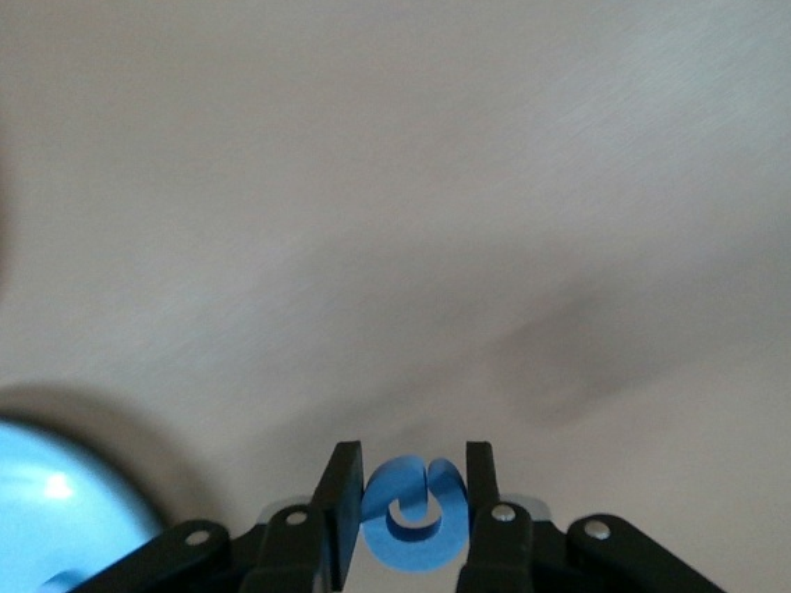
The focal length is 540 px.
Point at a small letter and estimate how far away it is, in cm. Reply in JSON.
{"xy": [410, 512], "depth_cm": 14.4}
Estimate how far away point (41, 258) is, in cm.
23.7
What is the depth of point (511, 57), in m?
0.200
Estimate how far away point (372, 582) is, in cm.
23.5
